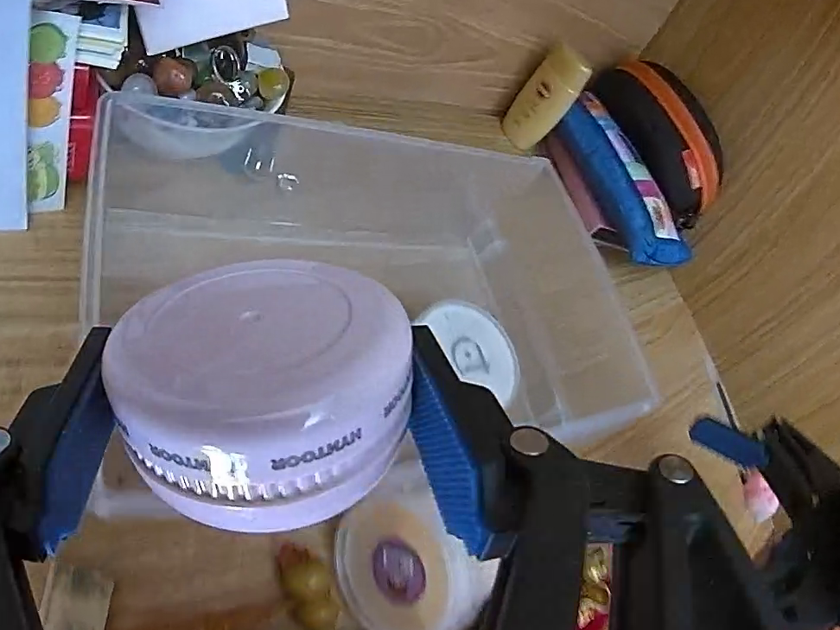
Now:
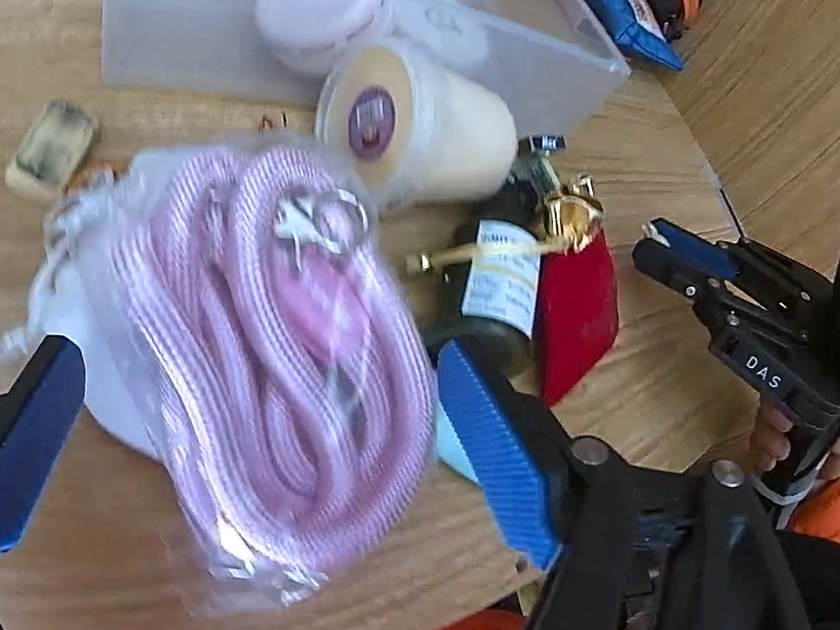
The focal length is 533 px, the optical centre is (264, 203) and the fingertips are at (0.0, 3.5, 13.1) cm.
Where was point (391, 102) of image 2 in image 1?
[419, 563]
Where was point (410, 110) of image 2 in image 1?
[442, 579]
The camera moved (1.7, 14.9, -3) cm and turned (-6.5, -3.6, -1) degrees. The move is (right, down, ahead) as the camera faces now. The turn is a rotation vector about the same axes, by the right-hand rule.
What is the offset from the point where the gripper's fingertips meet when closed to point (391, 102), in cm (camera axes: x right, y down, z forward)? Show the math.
Same point in image 1: (419, 563)
Lens distortion: too large to triangulate
Depth: about 18.9 cm
Right of the camera: about 4.6 cm
Down from the camera: about -3.7 cm
From the fingertips = (right, down, depth) - fingertips = (4.6, -3.7, 18.9) - (0.0, 3.5, 13.1) = (4.6, -7.2, 5.8) cm
Would closing now pinch that exact spot? no
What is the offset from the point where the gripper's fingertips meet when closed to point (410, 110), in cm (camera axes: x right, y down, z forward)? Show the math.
Same point in image 1: (442, 579)
Lens distortion: too large to triangulate
Depth: about 17.6 cm
Right of the camera: about 5.0 cm
Down from the camera: about -3.2 cm
From the fingertips = (right, down, depth) - fingertips = (5.0, -3.2, 17.6) - (0.0, 3.5, 13.1) = (5.0, -6.7, 4.5) cm
Would closing now pinch that exact spot? no
